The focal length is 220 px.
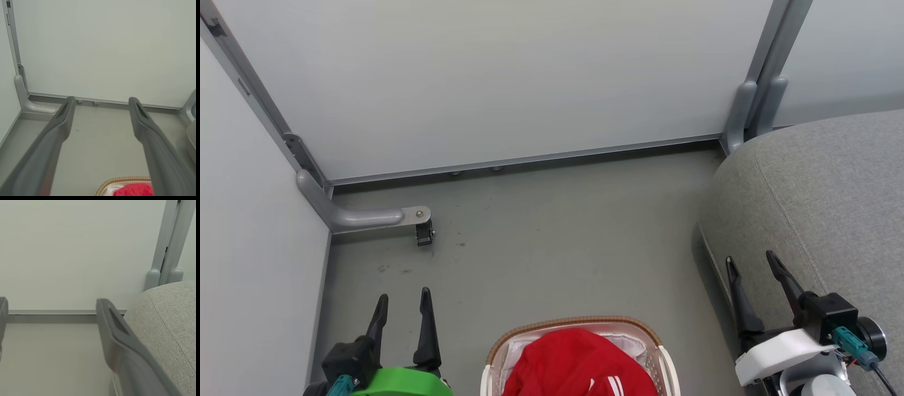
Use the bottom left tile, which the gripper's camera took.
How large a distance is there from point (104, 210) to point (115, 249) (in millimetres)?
126

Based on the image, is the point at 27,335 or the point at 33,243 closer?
the point at 33,243

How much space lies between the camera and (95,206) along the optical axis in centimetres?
61.5

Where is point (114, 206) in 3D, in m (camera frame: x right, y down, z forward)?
(0.046, -0.252, 0.625)

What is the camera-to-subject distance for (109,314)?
0.329 feet

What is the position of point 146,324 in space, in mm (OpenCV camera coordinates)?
(80, 45, 415)

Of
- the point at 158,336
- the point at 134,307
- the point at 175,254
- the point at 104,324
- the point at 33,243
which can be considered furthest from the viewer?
the point at 175,254

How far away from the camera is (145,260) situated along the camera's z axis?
0.734 m

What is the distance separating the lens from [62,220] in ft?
2.034

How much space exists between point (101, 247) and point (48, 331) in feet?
1.181

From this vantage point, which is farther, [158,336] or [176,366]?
[158,336]

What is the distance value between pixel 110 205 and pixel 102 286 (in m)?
0.259

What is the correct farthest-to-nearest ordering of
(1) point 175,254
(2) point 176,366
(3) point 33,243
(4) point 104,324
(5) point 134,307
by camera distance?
(1) point 175,254 → (3) point 33,243 → (5) point 134,307 → (2) point 176,366 → (4) point 104,324

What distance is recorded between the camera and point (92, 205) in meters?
0.612

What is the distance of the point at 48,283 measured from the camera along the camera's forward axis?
72.6 cm

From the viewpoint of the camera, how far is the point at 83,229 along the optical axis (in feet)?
2.116

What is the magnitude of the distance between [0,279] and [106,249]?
1.162 feet

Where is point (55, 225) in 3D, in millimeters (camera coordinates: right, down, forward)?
(-118, -209, 624)

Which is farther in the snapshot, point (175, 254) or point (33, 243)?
point (175, 254)

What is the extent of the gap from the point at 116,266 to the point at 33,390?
44.5 cm

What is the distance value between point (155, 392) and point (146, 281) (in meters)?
0.716

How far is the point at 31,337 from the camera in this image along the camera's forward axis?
2.541 feet

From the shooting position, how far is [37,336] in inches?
30.79
